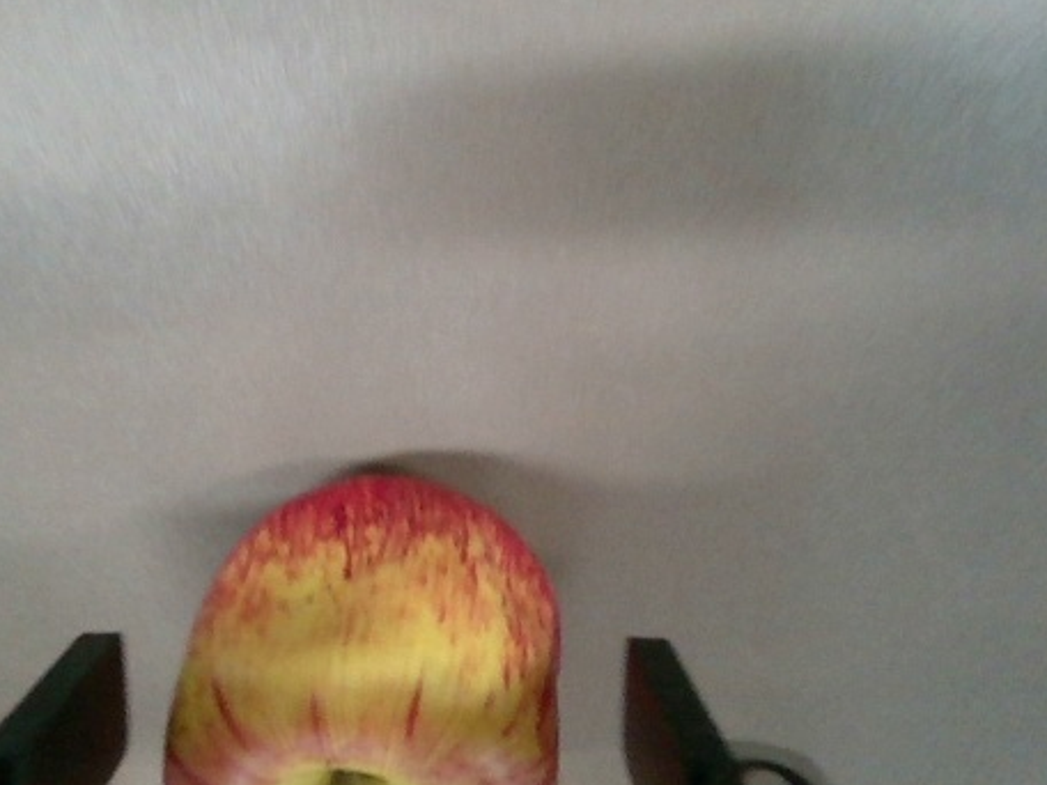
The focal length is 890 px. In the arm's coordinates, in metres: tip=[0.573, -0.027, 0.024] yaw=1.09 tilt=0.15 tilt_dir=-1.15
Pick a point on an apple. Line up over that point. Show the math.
Apple: pixel (359, 703)
Where the gripper would land: (373, 690)
Error right in the picture ~ 0.004 m
Error up in the picture ~ 0.020 m
Picture right, in the arm's axes = (cos(yaw), sin(yaw)) = (cos(1.09), sin(1.09)) = (0.462, 0.887)
Picture up, in the arm's axes = (-sin(yaw), cos(yaw)) = (-0.887, 0.462)
Move = error right * picture right + error up * picture up = 0.004 * (0.462, 0.887) + 0.020 * (-0.887, 0.462) = (-0.016, 0.013) m
Goal = tip + move = (0.573, -0.027) + (-0.016, 0.013) = (0.557, -0.014) m
Distance to move = sqrt((-0.016)**2 + 0.013**2) = 0.021 m
Lined up to begin with (within 0.02 m)? 0.021 >= 0.02, so no
